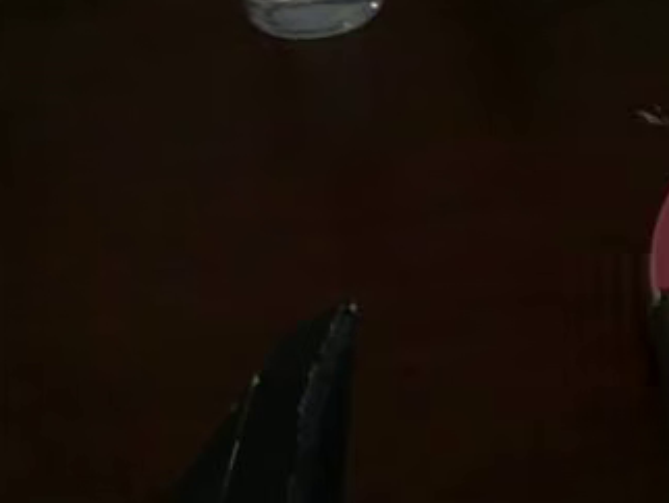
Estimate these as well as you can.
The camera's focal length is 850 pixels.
What is the distance between the camera and the point at [582, 229]?
A) 435 millimetres
B) 175 millimetres
C) 276 millimetres
D) 111 millimetres

C

ok so the point at [622, 373] and the point at [28, 304], which one is further away from the camera in this shot
A) the point at [28, 304]
B) the point at [622, 373]

A

Could you estimate how far the point at [316, 96] is from the camera?
A) 191 millimetres
B) 361 millimetres
C) 682 millimetres

B

Distance of the point at [173, 38] from the lens?
A) 262 millimetres
B) 665 millimetres
C) 417 millimetres

C

